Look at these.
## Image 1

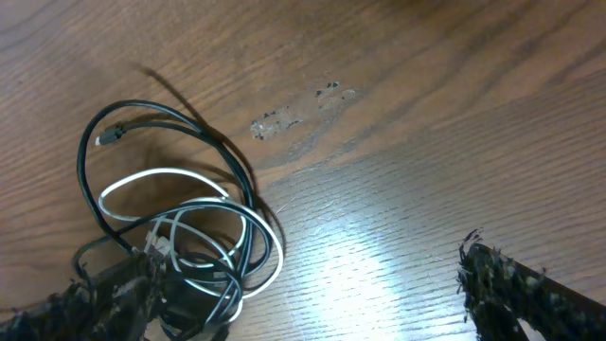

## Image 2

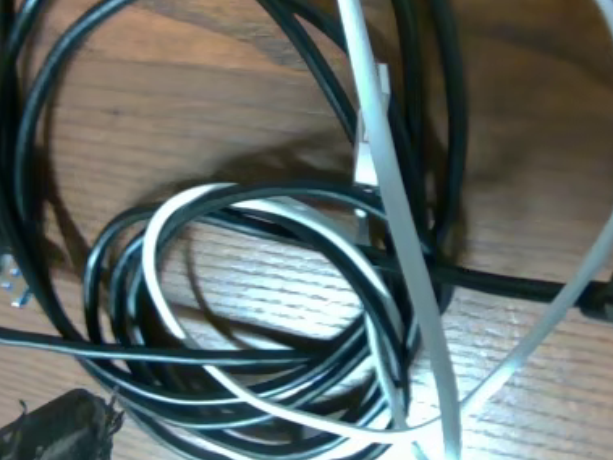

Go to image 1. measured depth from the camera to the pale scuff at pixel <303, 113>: 22 centimeters
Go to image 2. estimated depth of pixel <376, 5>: 14 centimeters
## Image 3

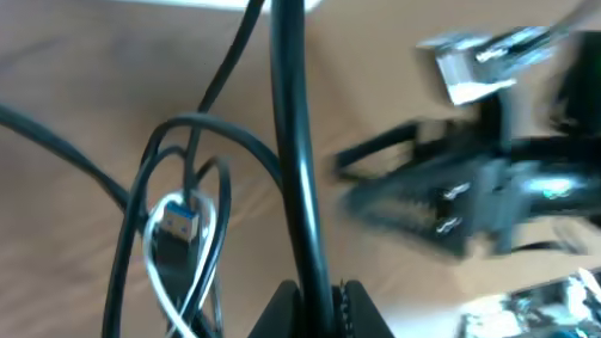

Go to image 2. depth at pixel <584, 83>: 13 centimeters
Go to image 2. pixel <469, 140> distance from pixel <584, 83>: 3 centimeters
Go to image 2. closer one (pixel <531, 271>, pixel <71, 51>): pixel <531, 271>
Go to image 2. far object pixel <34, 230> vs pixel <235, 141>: pixel <34, 230>
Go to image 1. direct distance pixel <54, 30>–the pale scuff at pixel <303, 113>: 23 centimeters
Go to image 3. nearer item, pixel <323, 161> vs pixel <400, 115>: pixel <323, 161>
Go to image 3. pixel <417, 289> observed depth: 79 centimeters
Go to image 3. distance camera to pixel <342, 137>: 83 centimeters
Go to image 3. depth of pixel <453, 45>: 22 centimeters
